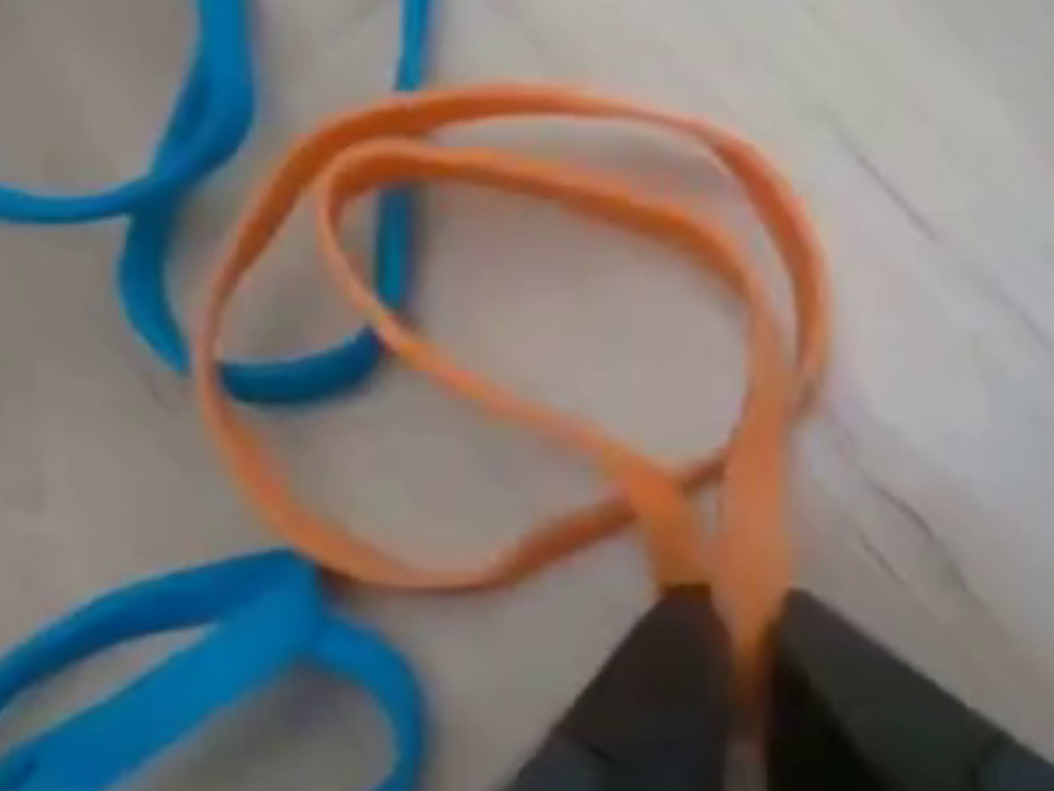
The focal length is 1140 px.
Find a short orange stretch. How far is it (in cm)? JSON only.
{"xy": [369, 148], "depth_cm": 12.4}
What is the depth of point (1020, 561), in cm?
10.9
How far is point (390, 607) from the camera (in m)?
0.118
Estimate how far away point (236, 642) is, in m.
0.110
